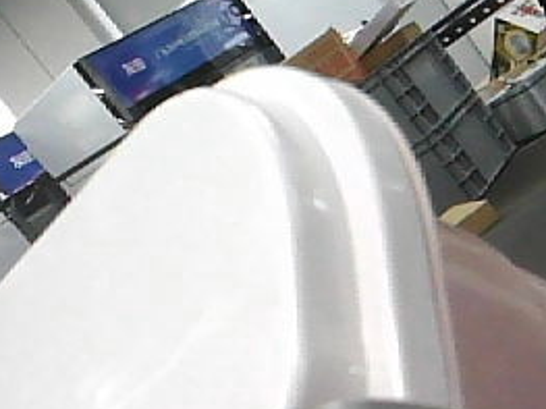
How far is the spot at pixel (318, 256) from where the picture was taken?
Around 145 mm
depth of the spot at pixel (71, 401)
Around 188 mm
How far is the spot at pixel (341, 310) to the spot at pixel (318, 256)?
Around 10 mm
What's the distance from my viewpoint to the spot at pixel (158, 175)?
Around 198 mm
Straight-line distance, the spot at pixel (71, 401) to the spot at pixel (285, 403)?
Around 71 mm
